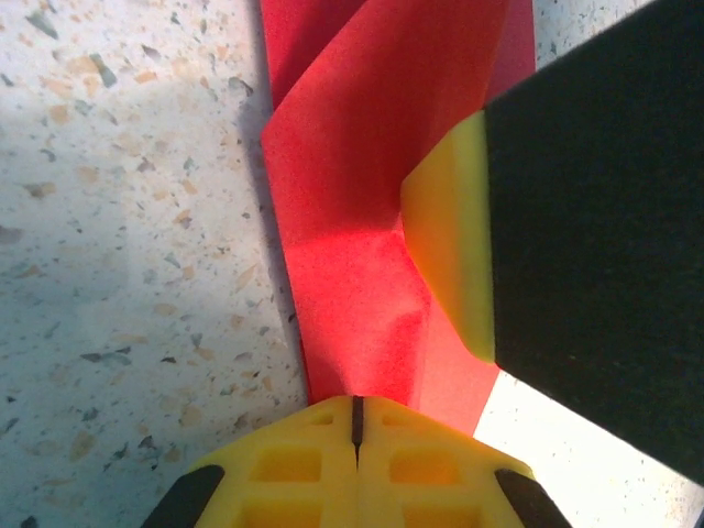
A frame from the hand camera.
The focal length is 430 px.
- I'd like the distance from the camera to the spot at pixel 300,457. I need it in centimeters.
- 7.1 centimeters
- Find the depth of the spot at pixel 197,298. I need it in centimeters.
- 7.5 centimeters
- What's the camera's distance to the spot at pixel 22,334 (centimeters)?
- 6.0 centimeters
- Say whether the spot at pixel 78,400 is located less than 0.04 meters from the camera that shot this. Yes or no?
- no
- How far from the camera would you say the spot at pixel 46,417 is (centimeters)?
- 6.3 centimeters
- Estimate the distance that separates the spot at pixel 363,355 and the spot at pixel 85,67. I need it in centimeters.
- 7.2 centimeters
